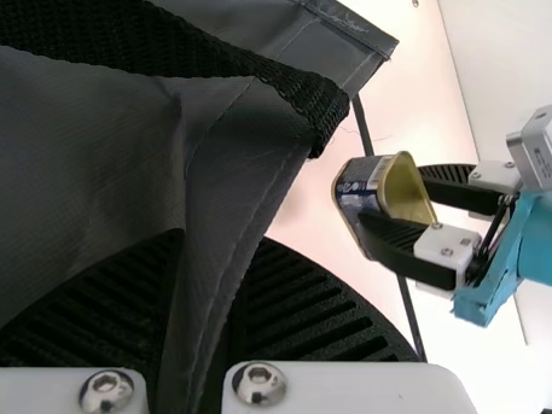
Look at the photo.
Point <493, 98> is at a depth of 73cm.
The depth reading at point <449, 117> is 72cm.
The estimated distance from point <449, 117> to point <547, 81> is 13cm.
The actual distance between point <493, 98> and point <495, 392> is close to 43cm.
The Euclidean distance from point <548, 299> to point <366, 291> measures 38cm.
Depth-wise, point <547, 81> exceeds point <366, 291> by 17cm.
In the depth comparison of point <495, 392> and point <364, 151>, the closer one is point <364, 151>.
